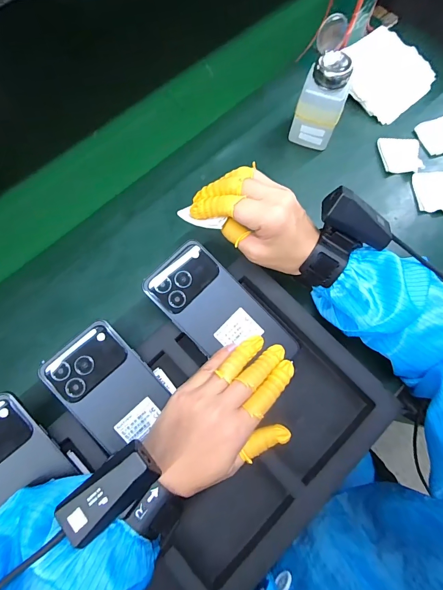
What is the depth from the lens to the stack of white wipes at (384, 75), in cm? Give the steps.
Edge pixels: (356, 42), (413, 104)
Physical span parallel to the image plane ≈ 12.0 cm
Apparent span = √((413 - 356)² + (104 - 42)²) = 84 px
Focal length ≈ 340 px
Distance from the camera = focal length · physical span / apparent span = 340 · 12.0 / 84 = 48.6 cm
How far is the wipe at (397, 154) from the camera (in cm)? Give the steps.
Edge pixels: (377, 148), (419, 148)
Physical span parallel to the image plane ≈ 5.7 cm
Apparent span = 419 - 377 = 42 px
Distance from the camera = focal length · physical span / apparent span = 340 · 5.7 / 42 = 46.1 cm
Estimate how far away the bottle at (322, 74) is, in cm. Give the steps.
Edge pixels: (344, 15), (306, 148)
Physical span parallel to the image plane ≈ 16.2 cm
Apparent span = √((344 - 306)² + (148 - 15)²) = 138 px
Distance from the camera = focal length · physical span / apparent span = 340 · 16.2 / 138 = 39.9 cm
